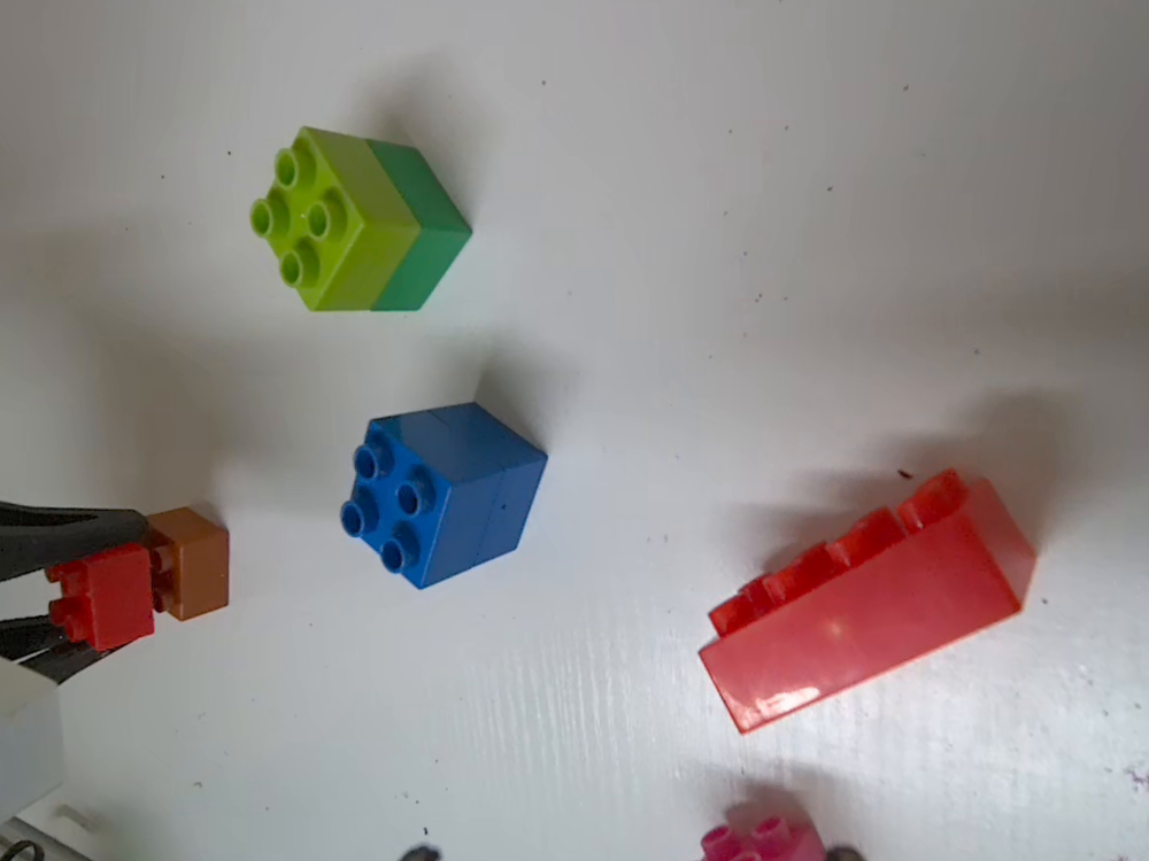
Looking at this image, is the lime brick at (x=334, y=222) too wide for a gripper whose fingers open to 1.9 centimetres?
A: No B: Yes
B

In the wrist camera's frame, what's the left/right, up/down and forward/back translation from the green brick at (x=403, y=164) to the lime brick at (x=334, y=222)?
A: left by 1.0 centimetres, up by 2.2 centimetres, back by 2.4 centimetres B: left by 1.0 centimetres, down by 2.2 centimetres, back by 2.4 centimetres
B

